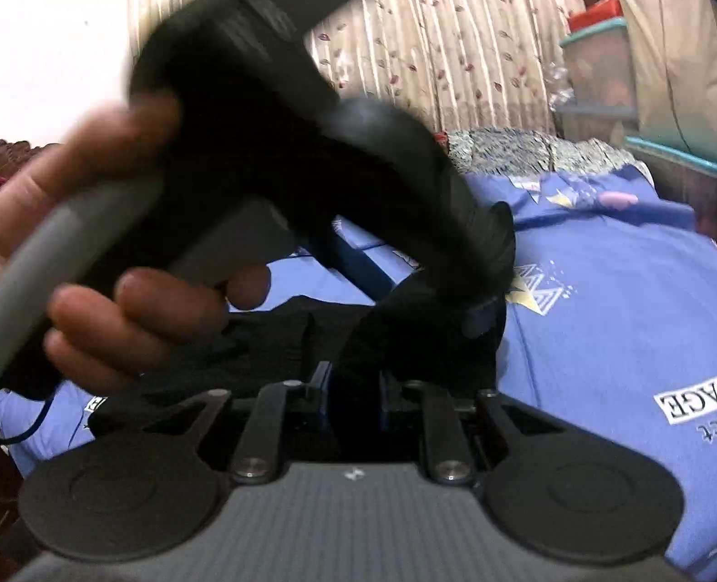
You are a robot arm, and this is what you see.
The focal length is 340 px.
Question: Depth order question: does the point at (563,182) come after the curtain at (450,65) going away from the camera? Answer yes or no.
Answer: no

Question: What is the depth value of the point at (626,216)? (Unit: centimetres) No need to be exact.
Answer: roughly 47 centimetres

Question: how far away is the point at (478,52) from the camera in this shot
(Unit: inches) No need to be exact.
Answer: roughly 42 inches

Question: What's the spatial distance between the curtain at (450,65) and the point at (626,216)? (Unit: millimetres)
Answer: roughly 1026 millimetres

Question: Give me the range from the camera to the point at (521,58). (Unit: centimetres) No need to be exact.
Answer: roughly 104 centimetres

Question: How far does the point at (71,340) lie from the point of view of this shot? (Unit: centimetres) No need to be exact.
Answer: roughly 7 centimetres

